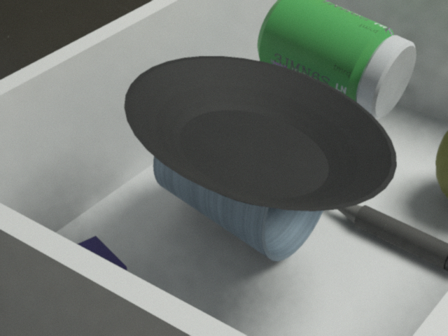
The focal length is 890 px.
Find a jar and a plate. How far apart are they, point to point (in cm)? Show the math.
Jar: at (339, 51), depth: about 57.4 cm
Plate: at (260, 133), depth: about 51.4 cm
Difference in the image plane: about 7.7 cm
Depth difference = 57.4 - 51.4 = 6.0 cm
Straight-line distance = sqrt(difference in the image plane^2 + depth difference^2) = sqrt(7.7^2 + 6.0^2) = 9.8 cm
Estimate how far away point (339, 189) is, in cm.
47.2
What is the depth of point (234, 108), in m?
0.530
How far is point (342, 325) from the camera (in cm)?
51.6
